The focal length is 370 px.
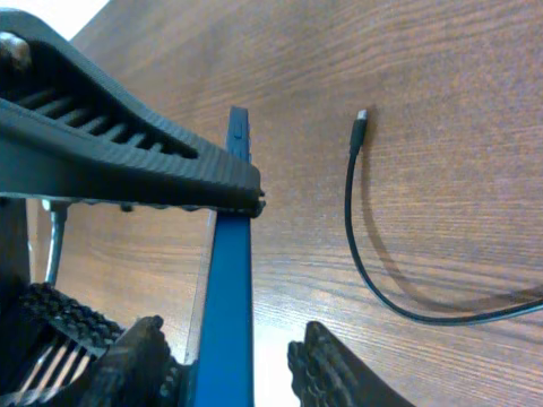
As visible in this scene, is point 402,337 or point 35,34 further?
point 402,337

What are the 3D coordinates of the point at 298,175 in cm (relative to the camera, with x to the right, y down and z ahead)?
(2.1, -2.3, 31.0)

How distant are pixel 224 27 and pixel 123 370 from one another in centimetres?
38.9

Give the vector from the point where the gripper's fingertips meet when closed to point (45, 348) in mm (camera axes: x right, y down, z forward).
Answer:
(-72, 19, 31)

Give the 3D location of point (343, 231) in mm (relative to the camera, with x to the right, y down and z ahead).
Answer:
(52, 20, 279)

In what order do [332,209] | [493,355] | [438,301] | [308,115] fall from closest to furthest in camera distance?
[493,355], [438,301], [332,209], [308,115]

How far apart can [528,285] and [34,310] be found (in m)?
0.236

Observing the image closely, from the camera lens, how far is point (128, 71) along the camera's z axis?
534 millimetres

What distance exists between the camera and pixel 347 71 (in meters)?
0.284

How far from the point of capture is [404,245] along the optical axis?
0.249 m

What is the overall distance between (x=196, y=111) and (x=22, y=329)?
1.073 ft

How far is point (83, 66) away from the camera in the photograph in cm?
8.7

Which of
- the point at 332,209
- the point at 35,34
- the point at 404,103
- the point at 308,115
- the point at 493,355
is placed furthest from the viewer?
the point at 308,115

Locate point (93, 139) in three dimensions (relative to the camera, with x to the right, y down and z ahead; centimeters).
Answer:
(-3.3, -1.2, 6.5)

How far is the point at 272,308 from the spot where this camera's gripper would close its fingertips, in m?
0.232

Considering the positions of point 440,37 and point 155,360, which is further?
point 440,37

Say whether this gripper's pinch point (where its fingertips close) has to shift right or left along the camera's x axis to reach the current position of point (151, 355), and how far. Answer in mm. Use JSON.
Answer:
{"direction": "left", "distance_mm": 18}

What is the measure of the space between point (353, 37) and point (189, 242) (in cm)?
25.9

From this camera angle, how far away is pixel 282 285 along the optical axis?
0.314m

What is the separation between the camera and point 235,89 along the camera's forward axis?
14.48 inches

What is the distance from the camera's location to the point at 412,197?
24.7cm

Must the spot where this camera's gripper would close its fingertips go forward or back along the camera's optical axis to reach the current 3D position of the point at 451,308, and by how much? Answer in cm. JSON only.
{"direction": "forward", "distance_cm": 13.4}

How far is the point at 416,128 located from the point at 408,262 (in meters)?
0.087

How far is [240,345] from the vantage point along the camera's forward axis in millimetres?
74

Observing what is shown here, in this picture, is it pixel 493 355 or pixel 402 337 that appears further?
pixel 402 337

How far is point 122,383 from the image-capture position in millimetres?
64
